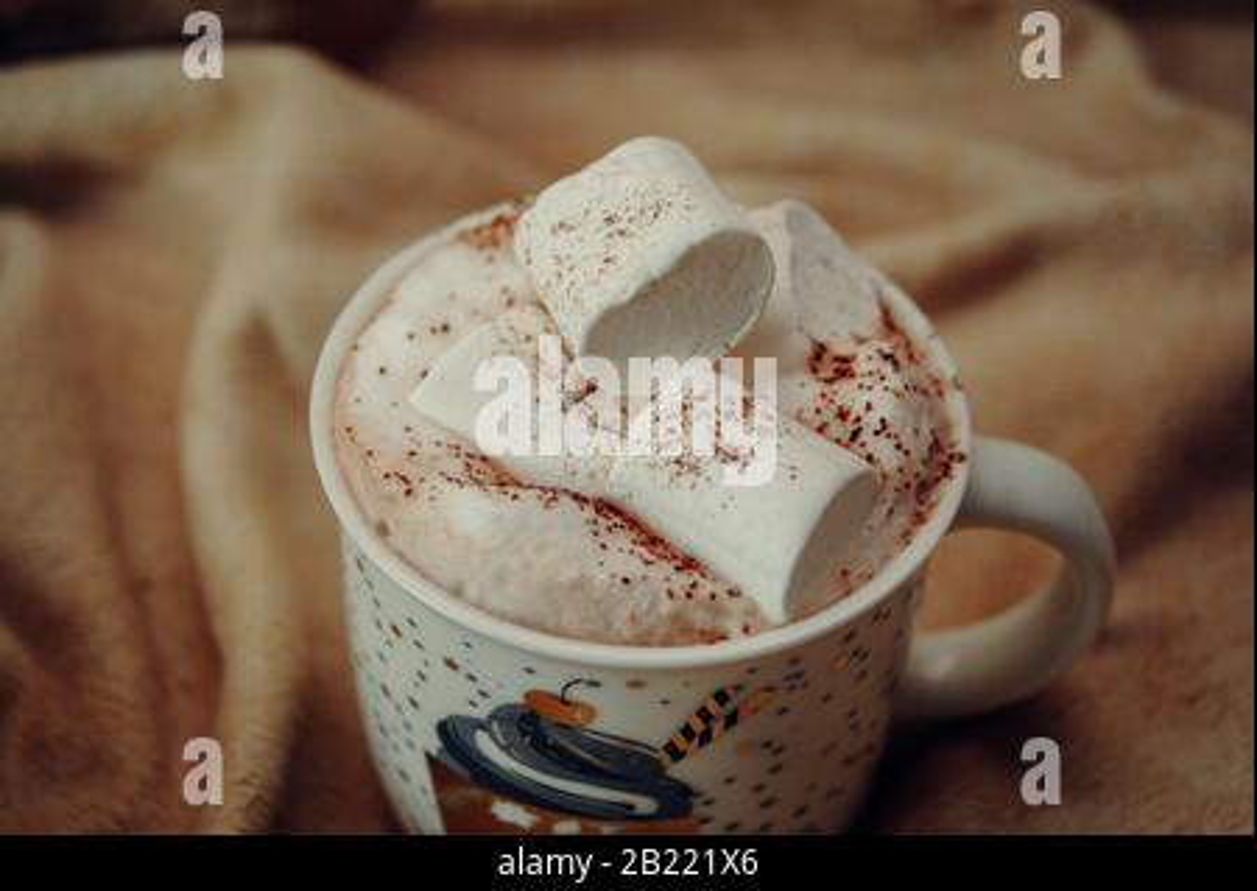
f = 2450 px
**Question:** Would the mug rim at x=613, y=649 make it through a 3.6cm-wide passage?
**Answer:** no

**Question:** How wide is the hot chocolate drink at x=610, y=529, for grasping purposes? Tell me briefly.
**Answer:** The physical width of the hot chocolate drink at x=610, y=529 comes out to 8.2cm.

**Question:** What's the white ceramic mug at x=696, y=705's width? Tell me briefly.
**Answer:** The white ceramic mug at x=696, y=705 has a width of 10.4cm.

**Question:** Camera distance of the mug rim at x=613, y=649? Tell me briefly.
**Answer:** The depth of the mug rim at x=613, y=649 is 31.6cm.

